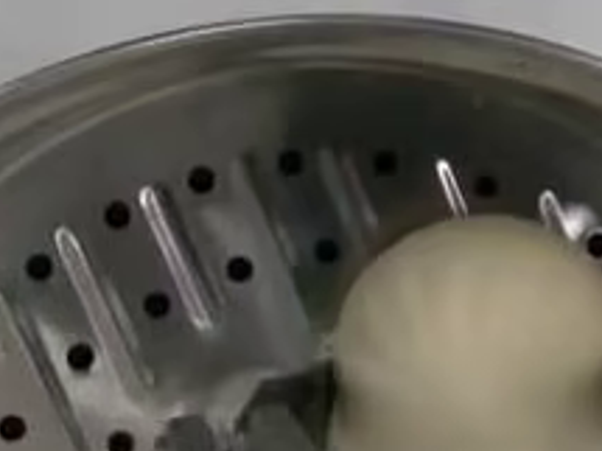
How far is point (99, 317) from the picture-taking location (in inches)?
9.72

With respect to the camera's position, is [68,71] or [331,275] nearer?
[68,71]

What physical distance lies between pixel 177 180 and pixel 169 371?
50mm

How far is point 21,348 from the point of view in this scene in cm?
24.8

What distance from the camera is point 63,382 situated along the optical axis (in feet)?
0.818

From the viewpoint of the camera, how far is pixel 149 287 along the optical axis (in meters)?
0.246

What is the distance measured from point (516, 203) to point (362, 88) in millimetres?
51

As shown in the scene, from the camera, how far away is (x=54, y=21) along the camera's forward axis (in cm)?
37.7

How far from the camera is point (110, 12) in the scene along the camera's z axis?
0.377 m

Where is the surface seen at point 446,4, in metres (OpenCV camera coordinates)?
(0.061, -0.093, 0.378)

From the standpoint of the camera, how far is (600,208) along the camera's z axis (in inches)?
9.47

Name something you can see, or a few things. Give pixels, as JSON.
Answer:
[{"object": "smooth cream-white round baozi", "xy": [477, 337]}]

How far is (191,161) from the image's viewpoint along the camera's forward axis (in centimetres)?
24.0

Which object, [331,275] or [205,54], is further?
[331,275]

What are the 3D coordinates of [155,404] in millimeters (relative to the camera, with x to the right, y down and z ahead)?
(-37, 46, 250)

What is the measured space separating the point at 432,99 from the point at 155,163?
7.2 cm

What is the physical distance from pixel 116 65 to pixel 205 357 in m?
0.104
